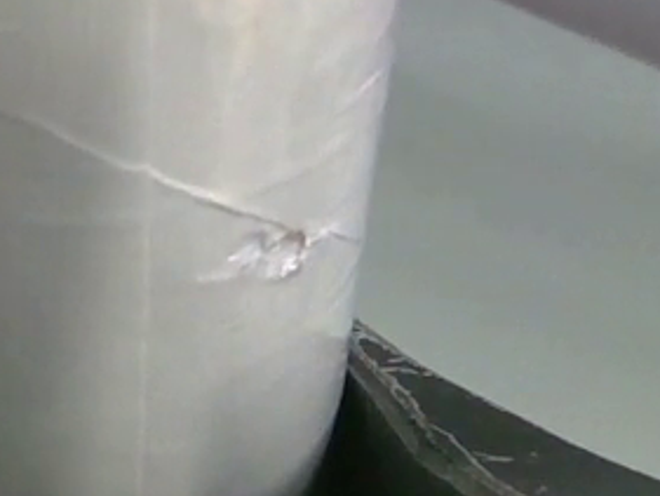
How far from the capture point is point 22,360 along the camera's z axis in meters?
0.074

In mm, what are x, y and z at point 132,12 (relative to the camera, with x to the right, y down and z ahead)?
(-13, -15, 64)

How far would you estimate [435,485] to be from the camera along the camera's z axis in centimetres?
9.0

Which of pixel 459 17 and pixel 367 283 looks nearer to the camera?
pixel 367 283

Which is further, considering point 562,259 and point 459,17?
point 459,17

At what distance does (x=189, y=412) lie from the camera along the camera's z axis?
0.271 feet

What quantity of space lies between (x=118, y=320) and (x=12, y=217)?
1.2cm

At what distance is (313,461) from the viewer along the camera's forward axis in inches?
4.08

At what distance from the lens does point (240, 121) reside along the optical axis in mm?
73

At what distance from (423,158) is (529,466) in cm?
59.1

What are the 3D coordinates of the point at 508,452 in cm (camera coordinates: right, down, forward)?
(1.4, 1.7, 9.4)

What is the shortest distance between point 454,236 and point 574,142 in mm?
141

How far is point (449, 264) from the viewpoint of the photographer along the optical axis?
589 mm

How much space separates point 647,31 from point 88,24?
870 millimetres

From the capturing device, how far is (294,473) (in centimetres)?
9.9

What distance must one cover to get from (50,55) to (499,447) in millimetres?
54

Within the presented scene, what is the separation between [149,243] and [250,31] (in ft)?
0.055

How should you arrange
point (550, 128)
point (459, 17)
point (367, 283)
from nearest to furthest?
point (367, 283) → point (550, 128) → point (459, 17)

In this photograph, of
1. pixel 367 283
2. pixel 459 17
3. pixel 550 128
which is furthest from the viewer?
pixel 459 17

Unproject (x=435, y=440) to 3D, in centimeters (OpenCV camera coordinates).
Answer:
(0.9, 1.7, 9.5)

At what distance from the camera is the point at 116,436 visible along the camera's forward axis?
0.080 m

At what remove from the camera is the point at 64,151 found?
0.067 m
